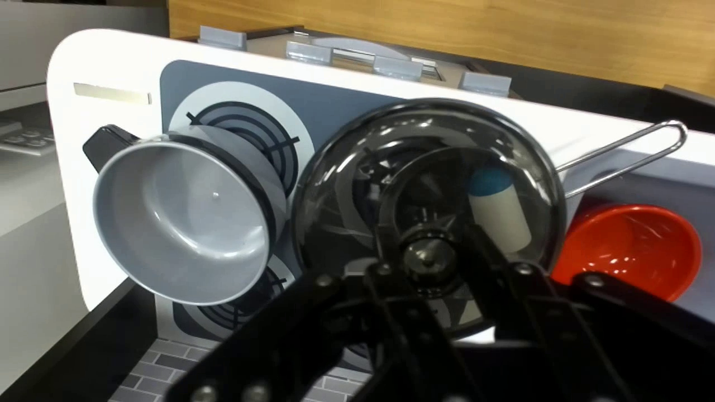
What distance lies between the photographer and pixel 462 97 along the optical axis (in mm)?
271

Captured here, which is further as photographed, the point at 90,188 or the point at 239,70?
the point at 90,188

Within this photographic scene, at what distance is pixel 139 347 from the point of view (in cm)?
38.2

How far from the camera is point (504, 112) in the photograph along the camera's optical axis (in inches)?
10.63

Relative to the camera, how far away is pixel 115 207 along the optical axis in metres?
0.30

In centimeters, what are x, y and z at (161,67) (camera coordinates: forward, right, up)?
(28.7, -13.7, 9.5)

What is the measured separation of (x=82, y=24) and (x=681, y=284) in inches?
35.02

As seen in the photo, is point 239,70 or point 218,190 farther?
point 218,190

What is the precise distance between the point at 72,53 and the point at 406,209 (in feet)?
0.92

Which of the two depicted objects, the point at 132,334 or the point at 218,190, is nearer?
the point at 218,190

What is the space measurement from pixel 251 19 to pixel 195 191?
537 mm

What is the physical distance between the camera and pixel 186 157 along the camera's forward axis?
12.56 inches

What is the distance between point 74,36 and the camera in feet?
0.94

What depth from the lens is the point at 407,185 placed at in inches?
6.30

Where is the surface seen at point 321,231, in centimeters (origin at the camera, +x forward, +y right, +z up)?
(17.8, -1.6, -1.2)

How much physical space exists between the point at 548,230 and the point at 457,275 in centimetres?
4.2

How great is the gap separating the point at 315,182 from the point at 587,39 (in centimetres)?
71.9

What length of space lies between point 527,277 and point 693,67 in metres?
0.81

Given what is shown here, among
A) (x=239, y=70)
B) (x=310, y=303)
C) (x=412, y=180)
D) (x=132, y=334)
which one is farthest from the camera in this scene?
(x=132, y=334)

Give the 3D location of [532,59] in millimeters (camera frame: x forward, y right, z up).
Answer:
(720, 307, 253)

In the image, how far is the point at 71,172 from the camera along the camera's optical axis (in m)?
0.34

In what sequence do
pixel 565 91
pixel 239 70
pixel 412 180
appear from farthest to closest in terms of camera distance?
pixel 565 91
pixel 239 70
pixel 412 180

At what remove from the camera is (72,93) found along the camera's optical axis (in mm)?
308
